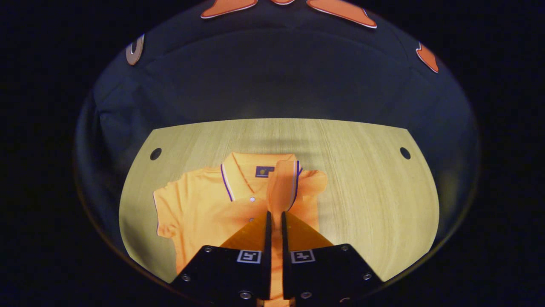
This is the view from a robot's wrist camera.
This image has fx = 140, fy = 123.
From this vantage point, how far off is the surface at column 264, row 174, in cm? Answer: 29
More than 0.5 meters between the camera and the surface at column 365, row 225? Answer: no
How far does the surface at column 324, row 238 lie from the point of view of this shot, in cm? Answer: 9
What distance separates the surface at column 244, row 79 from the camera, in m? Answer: 0.28
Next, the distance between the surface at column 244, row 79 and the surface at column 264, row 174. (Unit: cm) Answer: 27
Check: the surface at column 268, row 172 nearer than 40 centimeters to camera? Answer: yes
